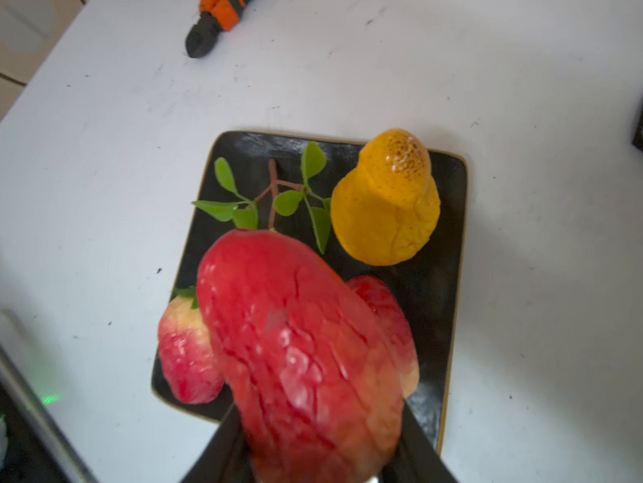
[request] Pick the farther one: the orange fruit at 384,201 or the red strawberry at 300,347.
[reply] As for the orange fruit at 384,201 and the red strawberry at 300,347, the farther away is the orange fruit.
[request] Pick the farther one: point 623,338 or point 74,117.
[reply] As for point 623,338 and point 74,117, the farther away is point 74,117.
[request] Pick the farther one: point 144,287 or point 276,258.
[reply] As for point 144,287 and point 276,258, the farther away is point 144,287.
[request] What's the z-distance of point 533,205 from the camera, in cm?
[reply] In this image, the depth of point 533,205 is roughly 19.3 cm.
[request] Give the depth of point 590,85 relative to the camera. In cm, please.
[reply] Looking through the camera, point 590,85 is about 19.9 cm away.
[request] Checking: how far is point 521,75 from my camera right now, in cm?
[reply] The z-distance from the camera to point 521,75 is 20.8 cm.
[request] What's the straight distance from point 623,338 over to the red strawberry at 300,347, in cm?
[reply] A straight line from point 623,338 to the red strawberry at 300,347 would be 22.6 cm long.
